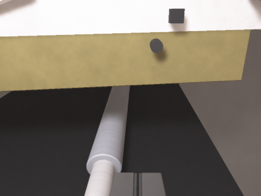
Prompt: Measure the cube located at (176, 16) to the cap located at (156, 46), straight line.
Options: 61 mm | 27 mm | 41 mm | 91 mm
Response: 61 mm

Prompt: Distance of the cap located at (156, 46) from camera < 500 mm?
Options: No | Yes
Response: Yes

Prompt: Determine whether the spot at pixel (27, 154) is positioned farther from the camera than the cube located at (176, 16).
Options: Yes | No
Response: Yes

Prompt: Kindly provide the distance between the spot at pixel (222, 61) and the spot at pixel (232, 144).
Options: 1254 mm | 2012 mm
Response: 1254 mm

